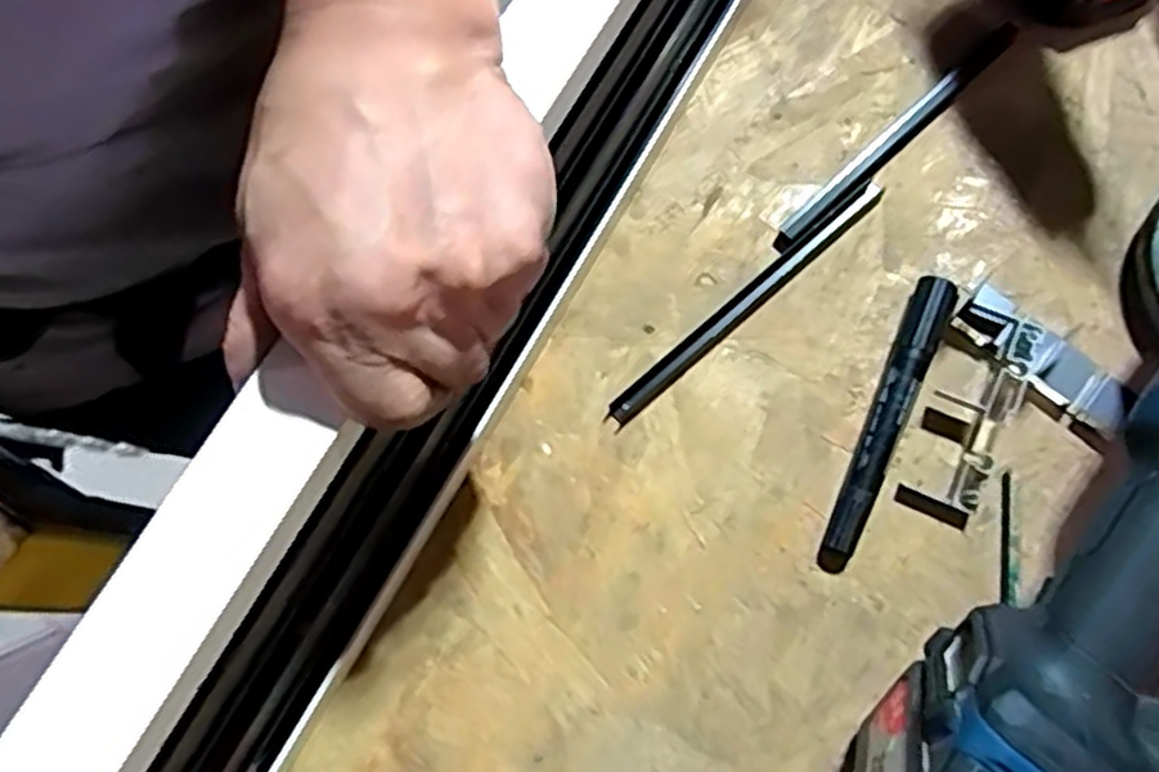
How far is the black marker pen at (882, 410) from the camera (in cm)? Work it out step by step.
Edge pixels: (943, 278), (822, 570)
Physical size parallel to the image plane ≈ 14.8 cm
Apparent size = √((943 − 822)² + (570 − 278)²) = 316 px
Focal length ≈ 870 px
Distance = focal length × physical size ÷ apparent size = 870 × 14.8 ÷ 316 = 40.7 cm
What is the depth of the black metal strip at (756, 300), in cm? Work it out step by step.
Edge pixels: (612, 420), (878, 186)
Physical size parallel to the image plane ≈ 17.7 cm
Apparent size = √((878 − 612)² + (420 − 186)²) = 354 px
Distance = focal length × physical size ÷ apparent size = 870 × 17.7 ÷ 354 = 43.5 cm
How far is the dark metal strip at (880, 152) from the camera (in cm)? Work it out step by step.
Edge pixels: (774, 249), (1016, 27)
Physical size parallel to the image plane ≈ 17.4 cm
Apparent size = √((1016 − 774)² + (249 − 27)²) = 328 px
Distance = focal length × physical size ÷ apparent size = 870 × 17.4 ÷ 328 = 46.2 cm
